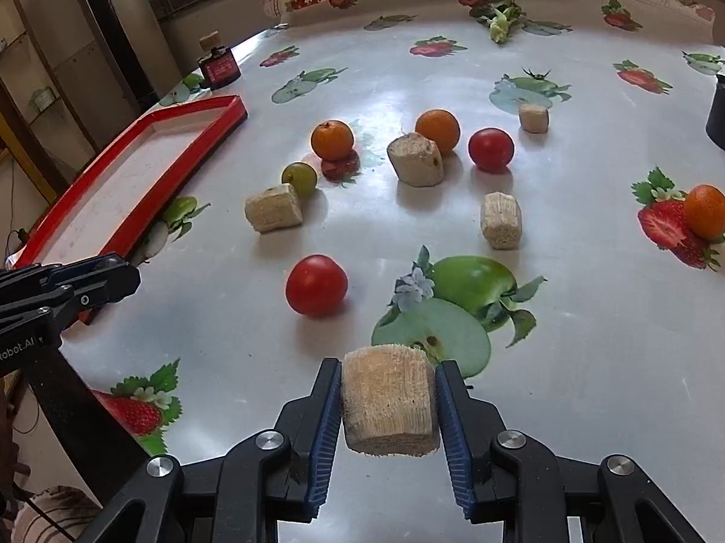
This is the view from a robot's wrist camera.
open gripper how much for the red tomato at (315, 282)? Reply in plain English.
My estimate is 0.032 m.

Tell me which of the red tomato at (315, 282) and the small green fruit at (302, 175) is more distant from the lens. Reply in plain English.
The small green fruit is the more distant one.

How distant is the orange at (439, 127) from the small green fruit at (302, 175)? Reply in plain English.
Around 0.106 m.

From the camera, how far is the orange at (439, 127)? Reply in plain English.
Maybe 0.256 m.

